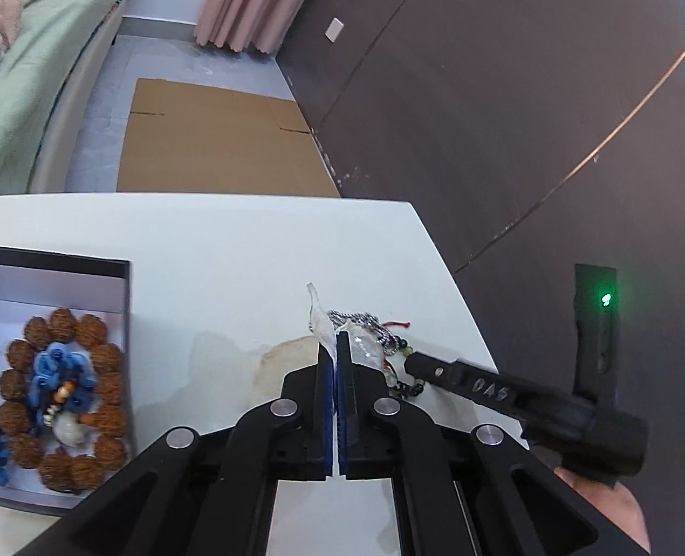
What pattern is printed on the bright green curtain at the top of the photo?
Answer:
The curtain at the top of the photo is pink, not bright green.
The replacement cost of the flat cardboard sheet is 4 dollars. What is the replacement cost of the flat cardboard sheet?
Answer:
The replacement cost of the flat cardboard sheet is 4 dollars.
Tell me the distance from the camera to the dark wall panel @ [545, 75]. In cm, please.
Answer:
50.6cm
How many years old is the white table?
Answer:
The age of the table cannot be determined from the photo.
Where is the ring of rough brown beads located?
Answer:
Inside the open box
Next: the spot at [253, 436] or the spot at [87, 43], which is closer to the camera?
Answer:
the spot at [253, 436]
What's the range from the camera to the white table @ [221, 258] in cm?
Answer:
22.7cm
